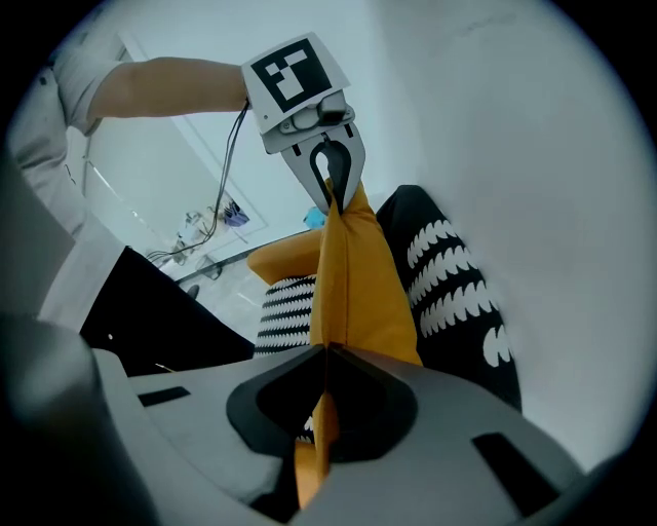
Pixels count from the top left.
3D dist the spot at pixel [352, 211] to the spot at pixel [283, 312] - 0.514m
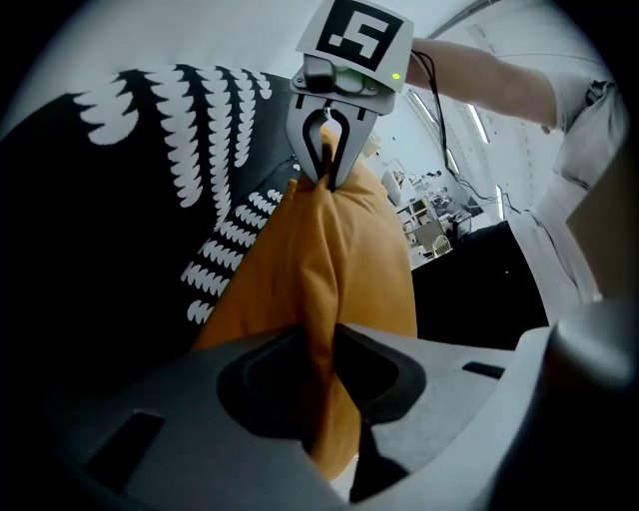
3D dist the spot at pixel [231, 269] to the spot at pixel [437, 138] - 6.568m
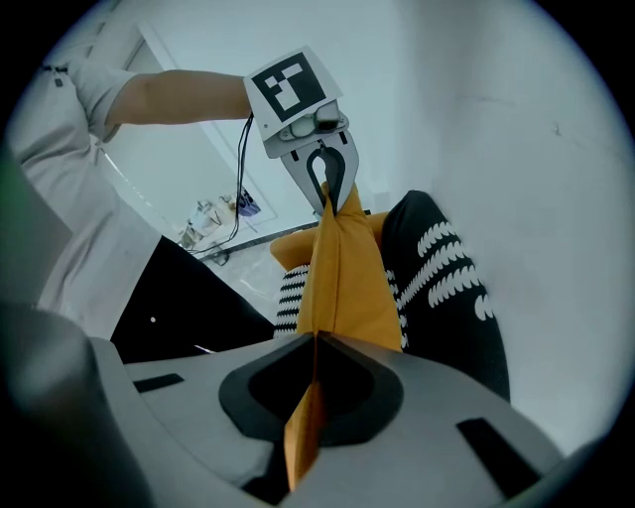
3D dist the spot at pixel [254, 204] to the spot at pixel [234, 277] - 0.852m
